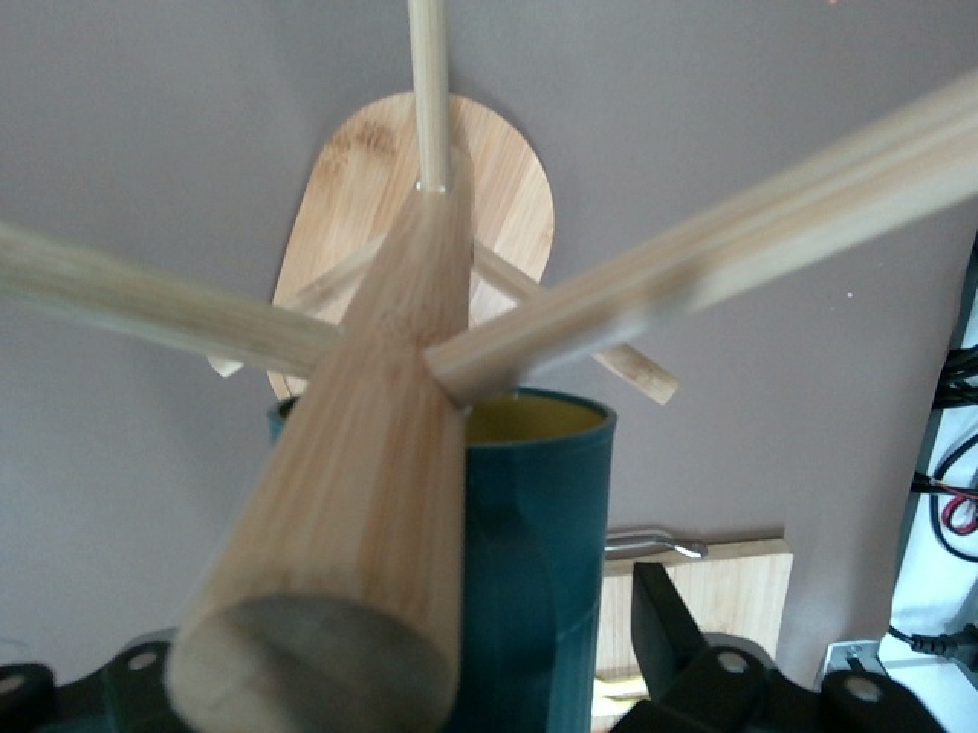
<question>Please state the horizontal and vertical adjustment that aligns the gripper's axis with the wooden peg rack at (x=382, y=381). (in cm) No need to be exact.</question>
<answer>left 0 / up 7</answer>
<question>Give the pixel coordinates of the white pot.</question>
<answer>white pot not visible</answer>
